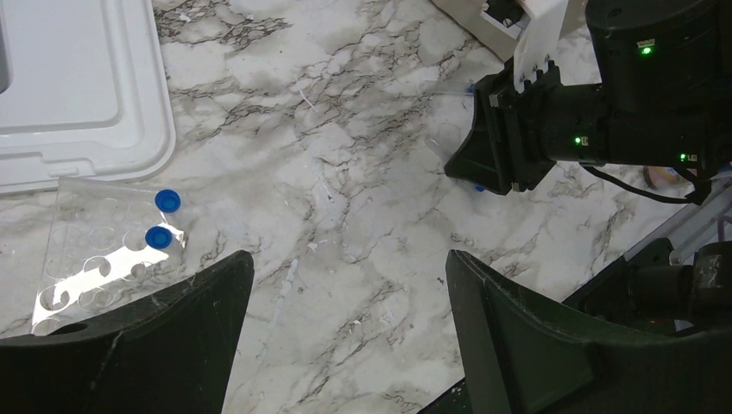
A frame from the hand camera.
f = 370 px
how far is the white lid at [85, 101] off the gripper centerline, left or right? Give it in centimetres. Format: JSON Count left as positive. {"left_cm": 19.4}
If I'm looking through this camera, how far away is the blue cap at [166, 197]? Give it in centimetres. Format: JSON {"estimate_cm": 20.9}
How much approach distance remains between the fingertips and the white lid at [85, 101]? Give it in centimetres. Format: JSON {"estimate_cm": 14.9}
